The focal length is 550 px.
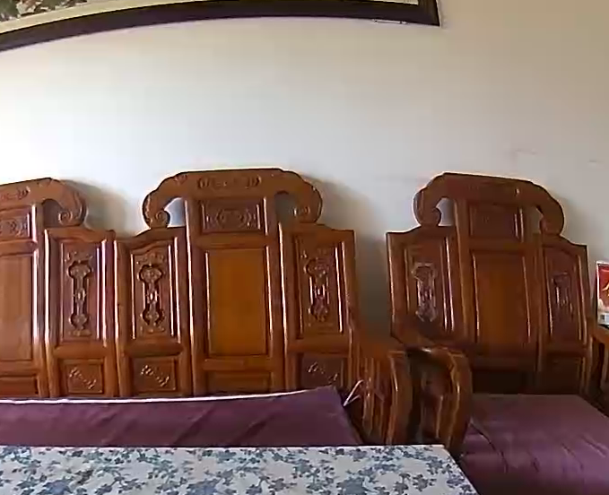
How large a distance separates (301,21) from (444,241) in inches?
31.44

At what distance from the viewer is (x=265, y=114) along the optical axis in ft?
5.498

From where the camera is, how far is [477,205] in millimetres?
1686

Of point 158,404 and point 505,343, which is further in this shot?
point 505,343

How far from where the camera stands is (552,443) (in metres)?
1.166

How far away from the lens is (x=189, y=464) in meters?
0.837

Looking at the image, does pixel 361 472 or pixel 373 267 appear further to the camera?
pixel 373 267

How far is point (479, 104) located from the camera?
1.727 m

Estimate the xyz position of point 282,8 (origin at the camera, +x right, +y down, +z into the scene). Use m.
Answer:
(-0.022, -0.765, 1.652)

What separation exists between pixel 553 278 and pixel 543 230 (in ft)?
0.502

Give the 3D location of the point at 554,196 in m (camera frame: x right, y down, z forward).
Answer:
(0.852, -0.219, 1.747)

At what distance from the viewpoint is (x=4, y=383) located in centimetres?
148.3

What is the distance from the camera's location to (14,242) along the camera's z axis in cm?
156.5

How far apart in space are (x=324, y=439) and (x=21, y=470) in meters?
0.687

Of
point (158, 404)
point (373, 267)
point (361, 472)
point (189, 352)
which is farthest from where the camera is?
point (373, 267)

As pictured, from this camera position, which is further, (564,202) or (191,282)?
(564,202)

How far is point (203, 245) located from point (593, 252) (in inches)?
51.91

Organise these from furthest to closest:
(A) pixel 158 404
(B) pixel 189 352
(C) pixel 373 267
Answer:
(C) pixel 373 267 > (B) pixel 189 352 > (A) pixel 158 404

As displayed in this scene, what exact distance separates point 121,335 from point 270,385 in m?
0.461

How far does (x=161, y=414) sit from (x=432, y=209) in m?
1.004

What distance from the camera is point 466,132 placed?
1.727 m

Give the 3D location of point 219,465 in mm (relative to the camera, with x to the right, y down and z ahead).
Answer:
(-133, 354, 843)

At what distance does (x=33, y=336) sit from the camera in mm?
1520
